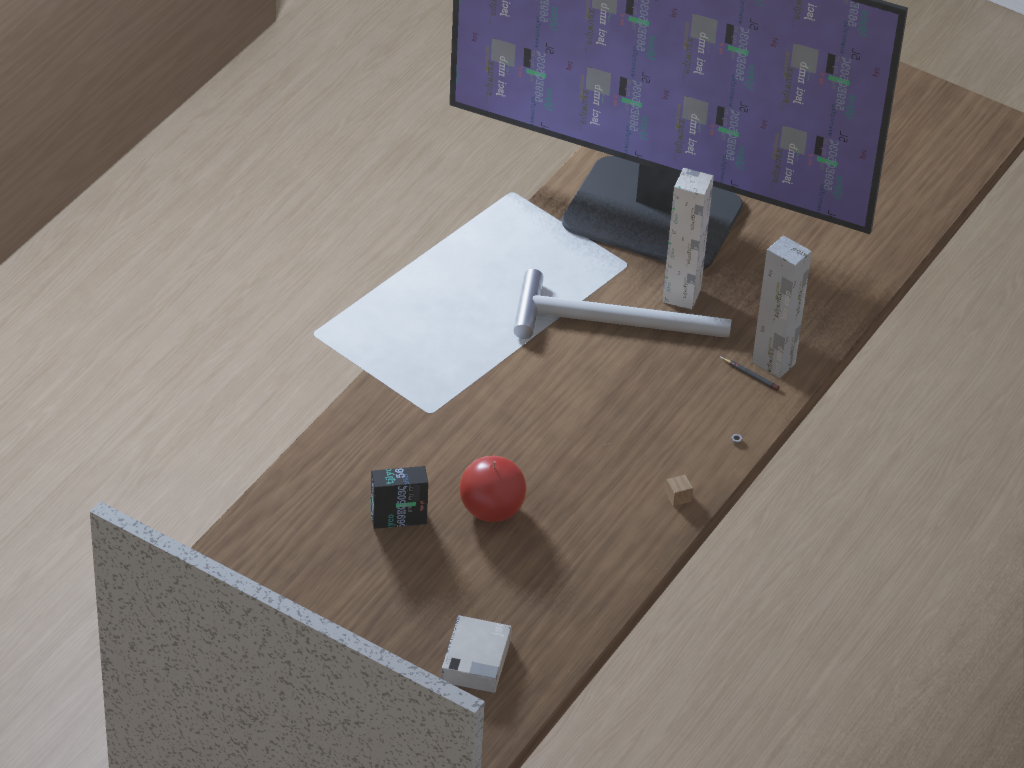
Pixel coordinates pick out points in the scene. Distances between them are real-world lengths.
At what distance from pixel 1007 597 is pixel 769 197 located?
97.3 centimetres

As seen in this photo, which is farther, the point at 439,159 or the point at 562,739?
the point at 439,159

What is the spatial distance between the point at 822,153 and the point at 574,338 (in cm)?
41.0

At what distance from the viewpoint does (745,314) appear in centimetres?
436.5

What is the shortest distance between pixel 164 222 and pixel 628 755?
1372 millimetres

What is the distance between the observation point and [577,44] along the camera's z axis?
170.90 inches

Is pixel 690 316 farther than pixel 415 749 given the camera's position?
Yes

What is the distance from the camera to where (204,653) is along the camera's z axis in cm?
382.1

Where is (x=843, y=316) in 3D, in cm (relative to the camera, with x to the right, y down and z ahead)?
(44.7, -9.1, 437.0)

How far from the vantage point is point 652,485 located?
4.13 meters

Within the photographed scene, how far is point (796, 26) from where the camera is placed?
417.2 centimetres

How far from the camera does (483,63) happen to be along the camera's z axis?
4.43m

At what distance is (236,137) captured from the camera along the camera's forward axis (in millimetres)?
5730

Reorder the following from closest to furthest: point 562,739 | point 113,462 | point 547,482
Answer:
1. point 547,482
2. point 562,739
3. point 113,462

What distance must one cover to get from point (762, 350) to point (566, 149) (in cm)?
153.7

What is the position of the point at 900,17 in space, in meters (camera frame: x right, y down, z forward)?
(0.491, -0.464, 4.096)

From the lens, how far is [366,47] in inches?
233.15
